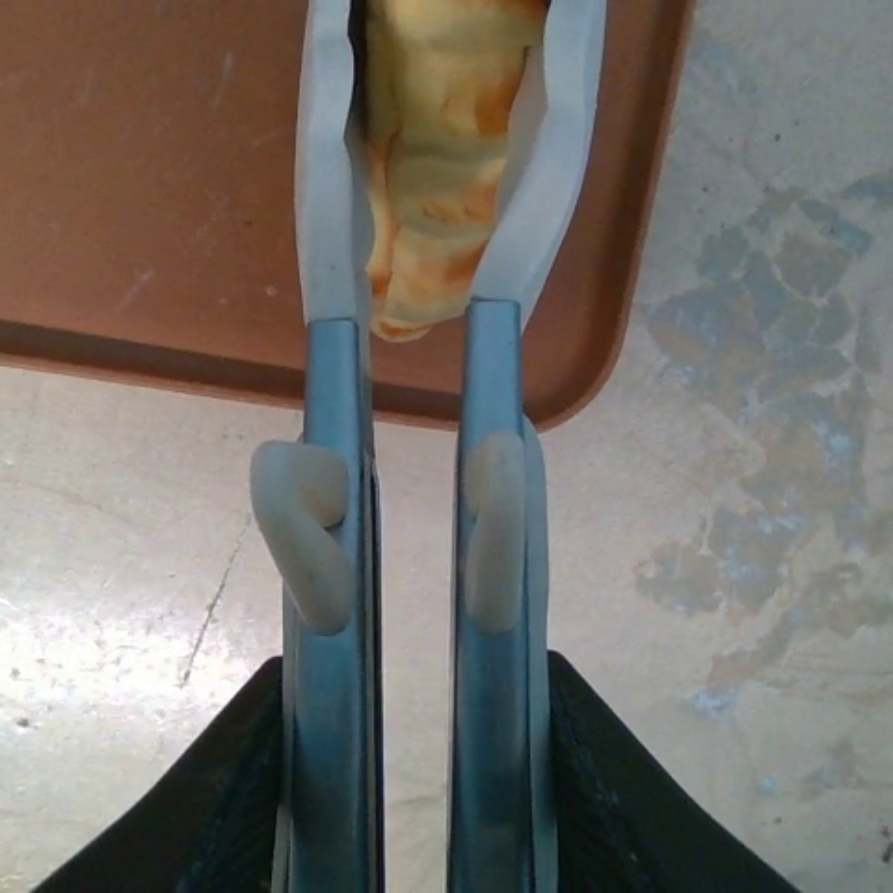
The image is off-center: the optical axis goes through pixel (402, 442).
Query: The white loop handle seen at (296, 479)'s position minus the fingertip position, in camera axes x forward, y right, z down, units of cm: what is it?
Result: [-1.9, -1.2, -2.9]
